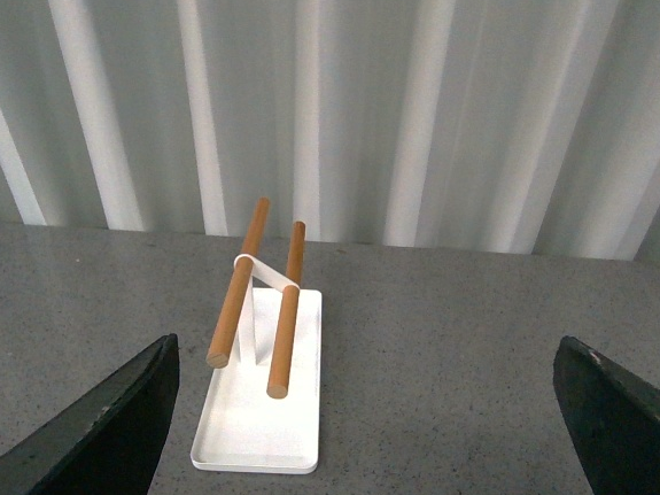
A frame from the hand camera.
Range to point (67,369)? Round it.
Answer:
44 cm
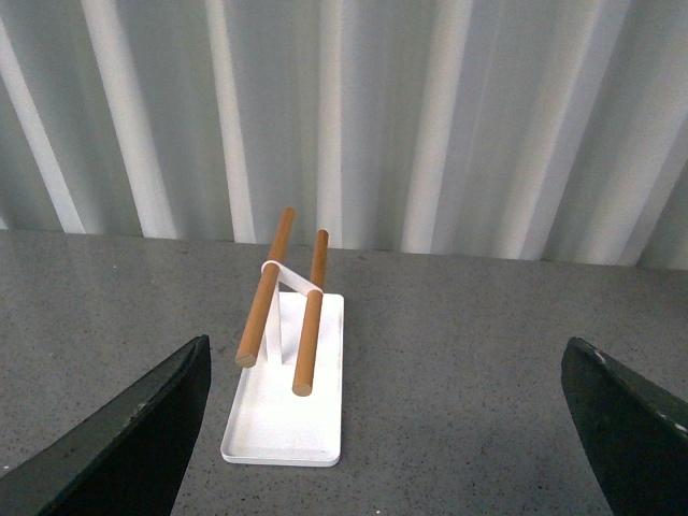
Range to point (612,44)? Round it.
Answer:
52 cm
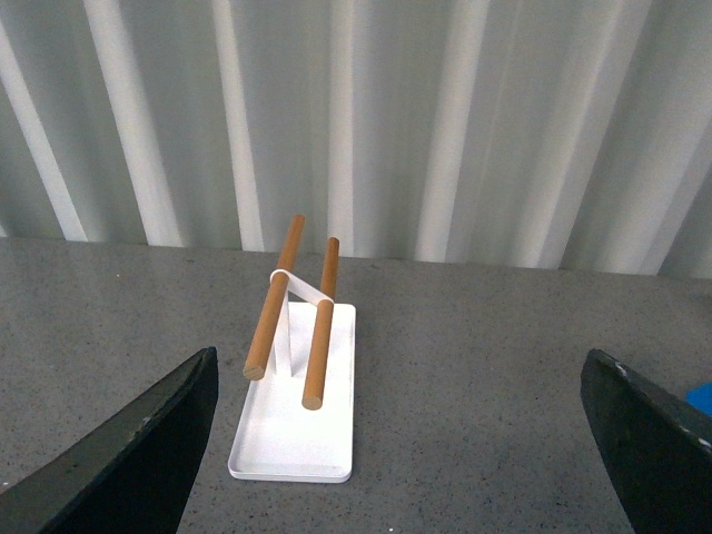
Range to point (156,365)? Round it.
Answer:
47 cm
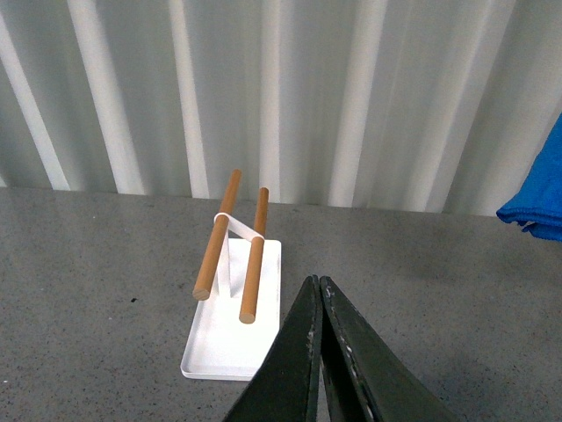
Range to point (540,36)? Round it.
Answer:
53 cm
